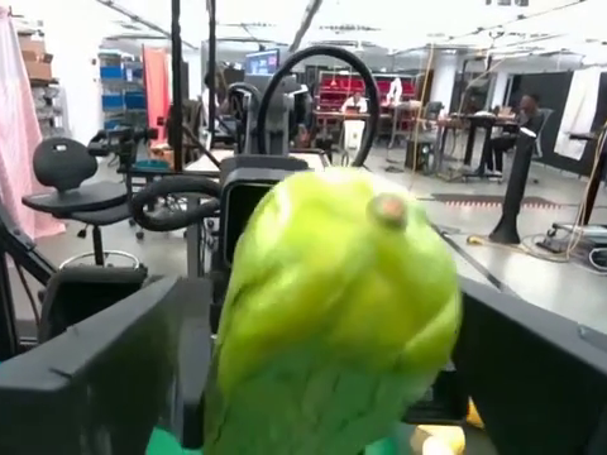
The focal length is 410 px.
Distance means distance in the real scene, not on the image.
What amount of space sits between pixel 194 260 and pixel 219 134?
44.18 inches

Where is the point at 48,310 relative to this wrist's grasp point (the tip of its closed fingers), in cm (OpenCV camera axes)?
(-10.5, 1.6, 4.9)

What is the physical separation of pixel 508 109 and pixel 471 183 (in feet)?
3.236

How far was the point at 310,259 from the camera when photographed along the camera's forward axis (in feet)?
0.250

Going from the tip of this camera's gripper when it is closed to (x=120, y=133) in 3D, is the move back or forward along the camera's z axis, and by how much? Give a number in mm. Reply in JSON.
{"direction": "forward", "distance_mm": 1753}

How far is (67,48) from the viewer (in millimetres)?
4466

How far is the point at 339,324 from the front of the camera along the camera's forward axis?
0.250 feet

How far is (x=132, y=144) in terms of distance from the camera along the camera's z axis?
6.308ft

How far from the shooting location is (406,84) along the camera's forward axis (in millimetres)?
5408

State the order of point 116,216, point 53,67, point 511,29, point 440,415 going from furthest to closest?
point 511,29 > point 53,67 > point 116,216 > point 440,415

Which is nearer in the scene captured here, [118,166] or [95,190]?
[118,166]

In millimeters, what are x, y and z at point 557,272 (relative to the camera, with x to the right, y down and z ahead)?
(1931, 345, 3332)

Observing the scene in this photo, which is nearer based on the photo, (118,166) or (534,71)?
(118,166)

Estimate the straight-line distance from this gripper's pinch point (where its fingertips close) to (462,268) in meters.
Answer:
3.409

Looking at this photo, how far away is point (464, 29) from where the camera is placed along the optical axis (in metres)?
5.078

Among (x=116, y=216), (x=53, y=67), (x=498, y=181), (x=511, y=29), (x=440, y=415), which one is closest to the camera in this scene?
(x=440, y=415)

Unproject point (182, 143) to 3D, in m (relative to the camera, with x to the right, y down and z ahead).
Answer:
(-0.653, -0.453, 2.157)

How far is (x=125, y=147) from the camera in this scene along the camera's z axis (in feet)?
6.185

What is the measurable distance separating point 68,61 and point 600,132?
17.610 feet

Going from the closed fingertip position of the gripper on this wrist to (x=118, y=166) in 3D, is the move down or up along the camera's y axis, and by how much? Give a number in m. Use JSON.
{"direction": "up", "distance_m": 0.315}

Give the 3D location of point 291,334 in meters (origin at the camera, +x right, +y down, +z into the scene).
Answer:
(-0.002, 0.020, 0.076)

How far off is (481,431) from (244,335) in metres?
0.530

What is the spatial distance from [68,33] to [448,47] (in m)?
4.519

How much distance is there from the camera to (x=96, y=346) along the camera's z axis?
66 mm

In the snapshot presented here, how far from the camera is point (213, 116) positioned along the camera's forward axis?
106.50 inches

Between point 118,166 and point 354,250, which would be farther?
point 118,166

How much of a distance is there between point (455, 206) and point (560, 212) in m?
1.064
